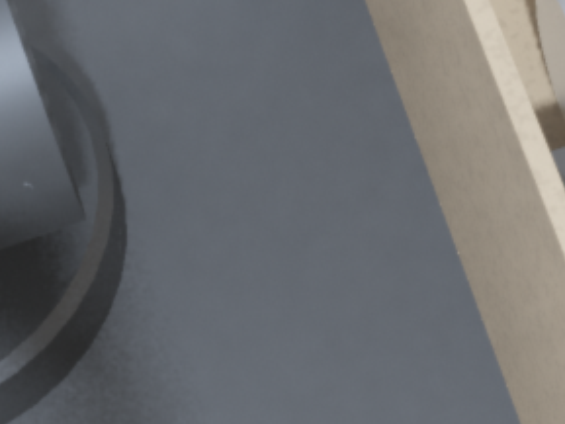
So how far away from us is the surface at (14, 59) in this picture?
~54.8 cm.

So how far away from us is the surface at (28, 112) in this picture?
~55.4 cm.

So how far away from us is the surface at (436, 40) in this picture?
~57.3 cm.

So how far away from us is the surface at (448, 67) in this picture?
~56.7 cm.

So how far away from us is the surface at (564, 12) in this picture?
~62.7 cm.

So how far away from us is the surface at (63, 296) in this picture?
~63.3 cm.

